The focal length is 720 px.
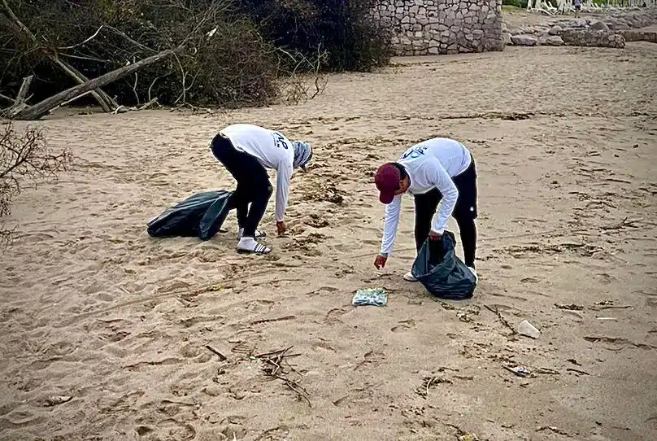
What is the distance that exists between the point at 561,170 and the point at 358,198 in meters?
2.70

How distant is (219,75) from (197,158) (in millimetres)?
4532

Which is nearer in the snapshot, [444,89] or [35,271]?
[35,271]

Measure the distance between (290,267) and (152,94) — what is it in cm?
892

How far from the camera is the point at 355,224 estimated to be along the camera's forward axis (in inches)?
257

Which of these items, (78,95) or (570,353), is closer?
(570,353)

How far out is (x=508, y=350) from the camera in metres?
4.15

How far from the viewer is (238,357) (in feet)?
13.3

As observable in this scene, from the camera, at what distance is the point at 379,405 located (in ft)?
11.7

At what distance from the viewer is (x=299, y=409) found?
3.53m

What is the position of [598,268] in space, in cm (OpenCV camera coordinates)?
(208, 37, 555)

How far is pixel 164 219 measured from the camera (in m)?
6.12

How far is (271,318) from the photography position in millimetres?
4559

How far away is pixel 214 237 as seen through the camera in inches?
241

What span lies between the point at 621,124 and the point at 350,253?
6.90 m

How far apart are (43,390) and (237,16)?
13.7 metres

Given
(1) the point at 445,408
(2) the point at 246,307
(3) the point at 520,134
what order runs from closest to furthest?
(1) the point at 445,408, (2) the point at 246,307, (3) the point at 520,134

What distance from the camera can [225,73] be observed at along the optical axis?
1316 centimetres

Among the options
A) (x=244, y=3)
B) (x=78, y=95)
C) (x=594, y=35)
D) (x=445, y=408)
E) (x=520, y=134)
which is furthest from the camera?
(x=594, y=35)

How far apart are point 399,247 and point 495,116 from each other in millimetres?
6313

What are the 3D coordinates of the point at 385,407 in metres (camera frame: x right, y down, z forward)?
(0.28, 0.92, 3.55)

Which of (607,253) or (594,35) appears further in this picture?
(594,35)

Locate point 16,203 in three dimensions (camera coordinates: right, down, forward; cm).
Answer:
(-304, -16, 702)
